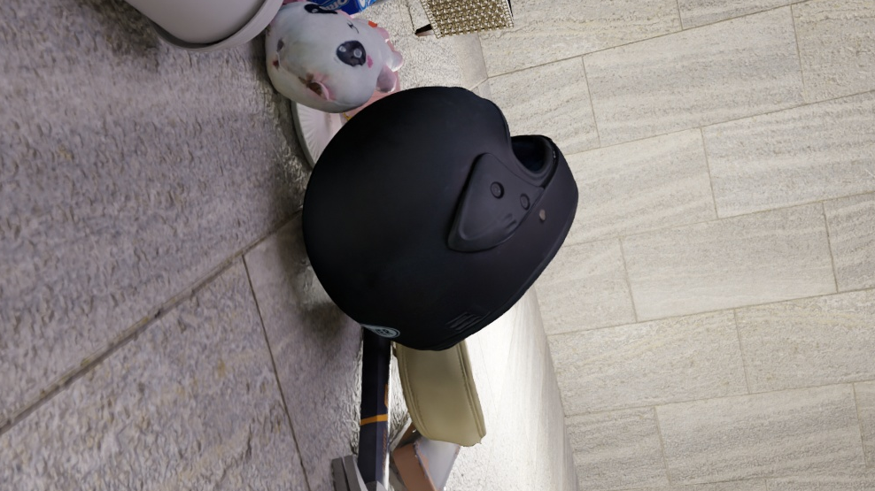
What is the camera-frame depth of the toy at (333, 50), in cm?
89.3
